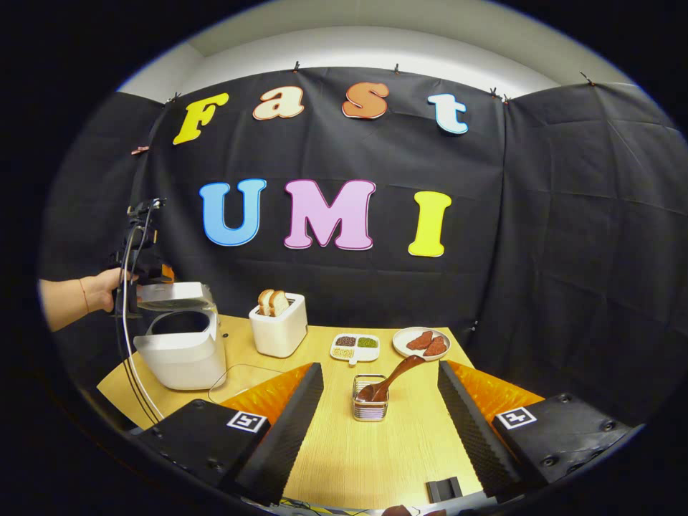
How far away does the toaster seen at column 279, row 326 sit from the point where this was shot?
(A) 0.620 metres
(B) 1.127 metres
A
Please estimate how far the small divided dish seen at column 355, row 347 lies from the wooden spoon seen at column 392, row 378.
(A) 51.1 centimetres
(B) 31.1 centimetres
B
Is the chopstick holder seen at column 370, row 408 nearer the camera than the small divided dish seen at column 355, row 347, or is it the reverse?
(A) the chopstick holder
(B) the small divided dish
A
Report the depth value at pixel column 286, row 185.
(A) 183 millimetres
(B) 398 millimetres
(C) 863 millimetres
C
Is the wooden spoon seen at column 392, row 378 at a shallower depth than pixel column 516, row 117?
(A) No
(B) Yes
B
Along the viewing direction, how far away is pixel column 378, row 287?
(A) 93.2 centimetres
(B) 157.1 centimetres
A
